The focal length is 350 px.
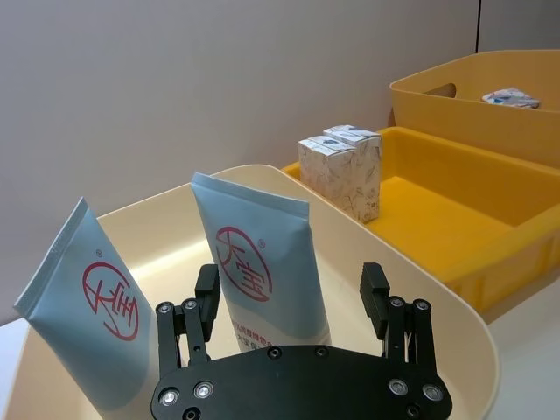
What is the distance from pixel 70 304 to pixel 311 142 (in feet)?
0.950

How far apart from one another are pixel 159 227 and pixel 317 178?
0.193m

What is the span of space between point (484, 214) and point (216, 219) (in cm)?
32.4

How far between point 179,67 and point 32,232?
0.760ft

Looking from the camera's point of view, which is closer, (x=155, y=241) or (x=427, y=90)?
(x=155, y=241)

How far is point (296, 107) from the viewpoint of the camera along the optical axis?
0.427 metres

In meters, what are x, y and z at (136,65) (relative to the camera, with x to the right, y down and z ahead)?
(-0.142, -0.145, 0.339)

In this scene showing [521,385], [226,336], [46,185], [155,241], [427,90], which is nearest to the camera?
[521,385]

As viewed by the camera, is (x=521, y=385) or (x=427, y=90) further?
(x=427, y=90)

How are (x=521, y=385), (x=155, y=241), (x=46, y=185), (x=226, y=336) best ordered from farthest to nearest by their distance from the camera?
(x=155, y=241) → (x=46, y=185) → (x=226, y=336) → (x=521, y=385)

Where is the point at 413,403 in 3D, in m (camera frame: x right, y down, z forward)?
(0.041, 0.058, 0.103)

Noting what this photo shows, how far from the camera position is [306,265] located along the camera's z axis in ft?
0.436

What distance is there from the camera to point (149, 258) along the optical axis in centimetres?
40.9

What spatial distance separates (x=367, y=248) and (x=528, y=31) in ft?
1.714

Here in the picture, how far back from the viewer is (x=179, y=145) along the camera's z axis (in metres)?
0.387

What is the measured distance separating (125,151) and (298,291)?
30.1 cm

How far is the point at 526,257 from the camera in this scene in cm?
25.4

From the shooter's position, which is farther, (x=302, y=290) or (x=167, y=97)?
(x=167, y=97)

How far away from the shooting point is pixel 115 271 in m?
0.165

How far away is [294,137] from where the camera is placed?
443mm

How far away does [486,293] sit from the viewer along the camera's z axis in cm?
25.4

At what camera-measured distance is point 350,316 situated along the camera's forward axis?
28.9 cm

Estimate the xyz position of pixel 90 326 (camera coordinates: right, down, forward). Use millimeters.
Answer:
(-71, 43, 128)
